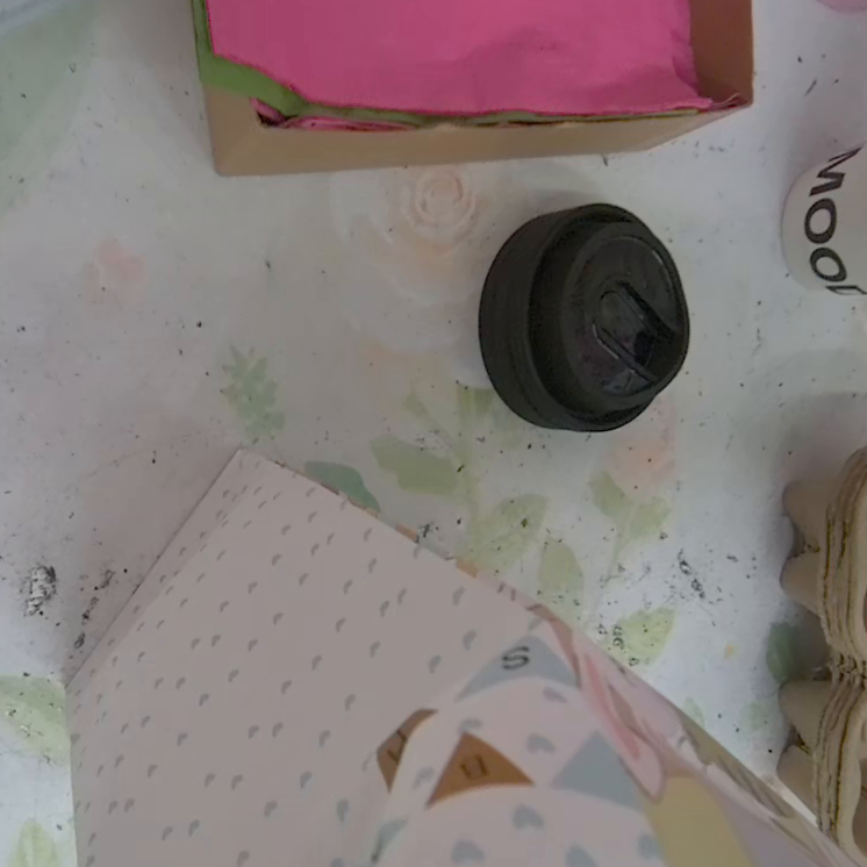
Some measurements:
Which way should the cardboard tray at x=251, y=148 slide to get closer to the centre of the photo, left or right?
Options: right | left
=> right
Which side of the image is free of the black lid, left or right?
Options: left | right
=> left
